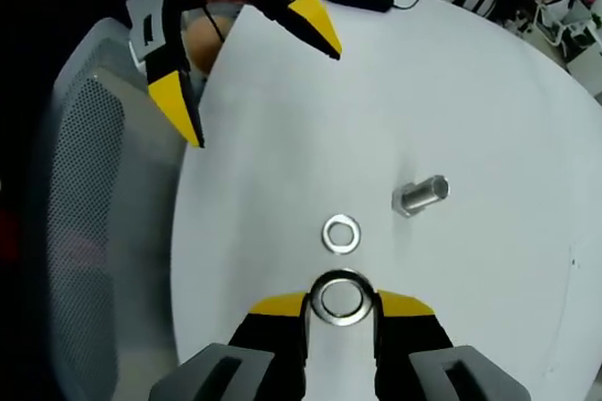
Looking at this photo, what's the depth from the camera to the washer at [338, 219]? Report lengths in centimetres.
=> Around 21.2 cm.
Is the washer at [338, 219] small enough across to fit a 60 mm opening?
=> Yes.
